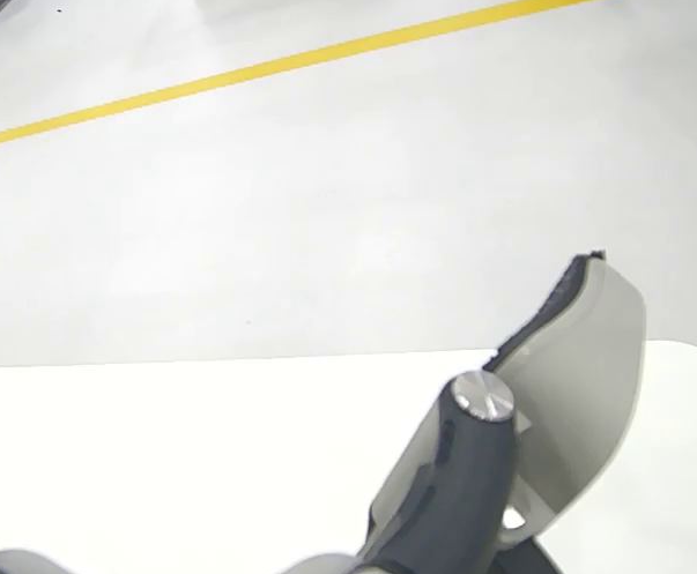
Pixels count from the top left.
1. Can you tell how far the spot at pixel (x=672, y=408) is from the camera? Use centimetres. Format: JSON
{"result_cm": 29.5}
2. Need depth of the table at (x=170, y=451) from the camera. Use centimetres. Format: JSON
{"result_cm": 32.0}
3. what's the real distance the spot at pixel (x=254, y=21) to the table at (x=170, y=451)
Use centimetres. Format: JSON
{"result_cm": 204.8}
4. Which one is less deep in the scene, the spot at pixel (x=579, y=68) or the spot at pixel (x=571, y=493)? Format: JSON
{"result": "spot at pixel (x=571, y=493)"}
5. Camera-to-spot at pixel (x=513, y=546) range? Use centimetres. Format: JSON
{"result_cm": 9.1}
